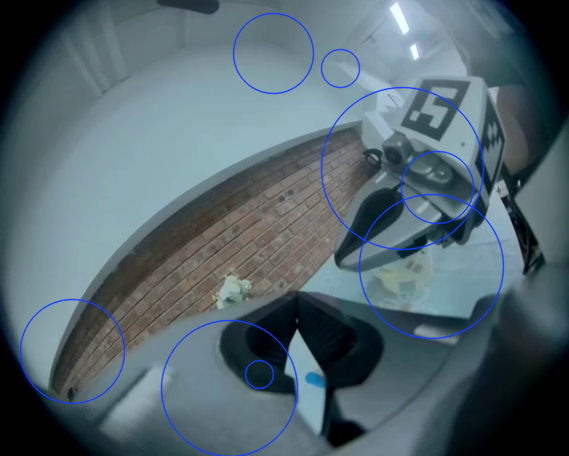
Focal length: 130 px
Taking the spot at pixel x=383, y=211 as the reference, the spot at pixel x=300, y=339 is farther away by 9.7 inches.
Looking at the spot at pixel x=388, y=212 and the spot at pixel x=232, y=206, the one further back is the spot at pixel x=232, y=206.
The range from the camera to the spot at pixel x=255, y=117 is 22.4 inches.
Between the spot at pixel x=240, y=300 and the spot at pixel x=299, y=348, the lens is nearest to the spot at pixel x=299, y=348.
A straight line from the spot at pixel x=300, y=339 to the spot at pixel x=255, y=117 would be 39.3 inches long.
